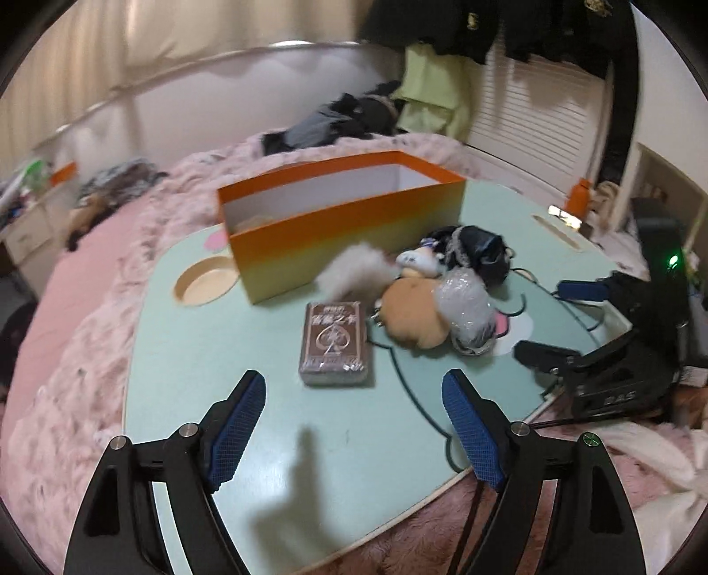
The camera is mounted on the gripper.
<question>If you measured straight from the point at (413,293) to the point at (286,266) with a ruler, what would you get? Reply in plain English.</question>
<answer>It's about 0.098 m.</answer>
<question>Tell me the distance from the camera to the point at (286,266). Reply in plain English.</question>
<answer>About 0.205 m from the camera.</answer>
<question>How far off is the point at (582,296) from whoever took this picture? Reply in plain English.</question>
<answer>About 0.184 m from the camera.</answer>
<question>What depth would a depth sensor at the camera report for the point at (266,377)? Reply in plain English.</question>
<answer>Close to 0.167 m.</answer>
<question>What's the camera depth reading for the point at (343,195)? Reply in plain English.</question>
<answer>It's 0.318 m away.</answer>
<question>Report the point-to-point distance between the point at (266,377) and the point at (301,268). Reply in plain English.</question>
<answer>Roughly 0.090 m.</answer>
